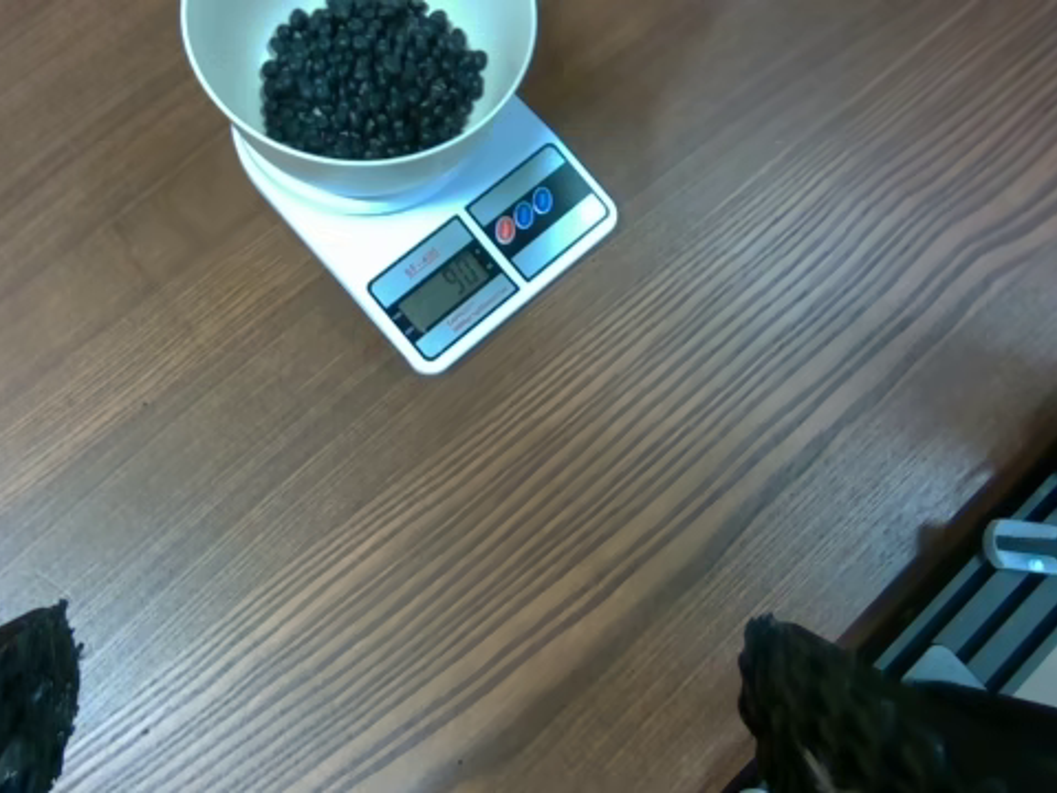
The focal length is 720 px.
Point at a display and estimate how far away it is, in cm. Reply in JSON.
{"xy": [463, 274], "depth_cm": 39.5}
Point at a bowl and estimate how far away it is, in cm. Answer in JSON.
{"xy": [401, 177], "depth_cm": 34.7}
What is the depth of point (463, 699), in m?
0.37
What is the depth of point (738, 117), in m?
0.45
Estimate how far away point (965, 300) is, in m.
0.43
